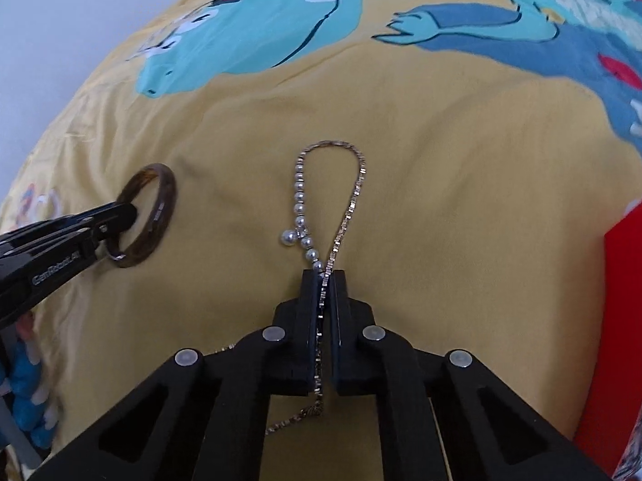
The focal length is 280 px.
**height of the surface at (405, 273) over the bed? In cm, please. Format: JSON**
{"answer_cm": 0.0}

